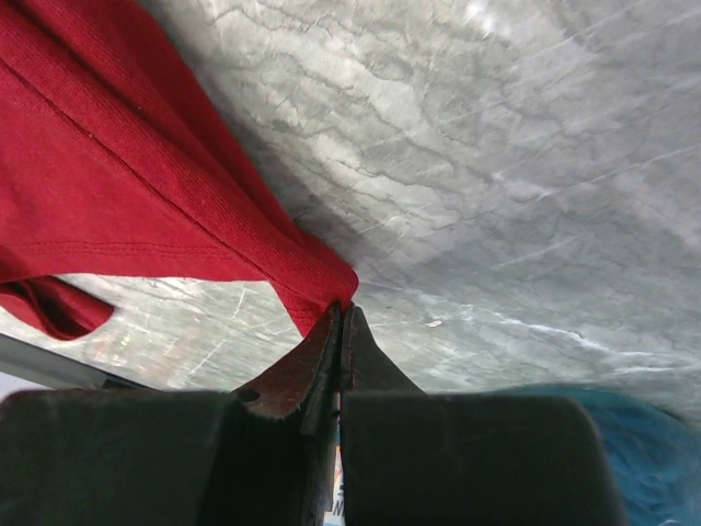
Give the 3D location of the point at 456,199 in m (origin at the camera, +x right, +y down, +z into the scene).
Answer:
(0.028, -0.018, 0.126)

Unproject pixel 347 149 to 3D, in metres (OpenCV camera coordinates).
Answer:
(-0.003, -0.030, 0.118)

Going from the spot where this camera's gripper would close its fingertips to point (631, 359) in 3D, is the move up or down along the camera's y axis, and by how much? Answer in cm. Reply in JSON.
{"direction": "down", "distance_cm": 2.4}

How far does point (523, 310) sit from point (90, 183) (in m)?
0.16

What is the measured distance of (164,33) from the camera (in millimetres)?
100

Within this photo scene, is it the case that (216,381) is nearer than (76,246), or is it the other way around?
(76,246)

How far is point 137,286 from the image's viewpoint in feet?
0.69

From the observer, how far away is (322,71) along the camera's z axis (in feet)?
0.33

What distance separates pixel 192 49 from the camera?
10.2cm

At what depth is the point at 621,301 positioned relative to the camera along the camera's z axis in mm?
149

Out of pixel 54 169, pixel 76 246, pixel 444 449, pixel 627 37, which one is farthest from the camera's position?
pixel 76 246

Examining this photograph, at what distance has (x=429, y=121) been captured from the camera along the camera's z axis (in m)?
0.11

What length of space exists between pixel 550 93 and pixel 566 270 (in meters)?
0.07

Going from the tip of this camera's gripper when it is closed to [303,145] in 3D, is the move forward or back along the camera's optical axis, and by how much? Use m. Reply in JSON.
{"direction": "back", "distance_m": 0.030}

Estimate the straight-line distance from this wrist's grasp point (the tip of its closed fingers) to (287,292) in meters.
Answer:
0.02

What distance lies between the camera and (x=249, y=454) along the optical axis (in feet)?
0.13

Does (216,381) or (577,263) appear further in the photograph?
(216,381)

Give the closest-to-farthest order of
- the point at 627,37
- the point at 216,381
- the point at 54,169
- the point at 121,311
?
the point at 627,37, the point at 54,169, the point at 121,311, the point at 216,381

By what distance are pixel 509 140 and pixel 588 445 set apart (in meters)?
0.09

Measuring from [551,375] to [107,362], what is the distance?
31.1cm

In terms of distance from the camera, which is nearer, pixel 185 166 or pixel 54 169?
pixel 185 166

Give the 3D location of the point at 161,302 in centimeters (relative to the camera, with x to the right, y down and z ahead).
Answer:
(-10.2, 2.2, 22.1)

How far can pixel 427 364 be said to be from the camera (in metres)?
0.22

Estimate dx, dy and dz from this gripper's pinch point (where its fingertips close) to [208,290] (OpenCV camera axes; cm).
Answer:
(-6.5, -0.4, 5.1)

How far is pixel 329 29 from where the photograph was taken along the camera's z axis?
9.2 cm

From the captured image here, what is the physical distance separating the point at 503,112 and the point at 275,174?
67 millimetres

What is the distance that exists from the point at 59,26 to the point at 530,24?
0.10 meters
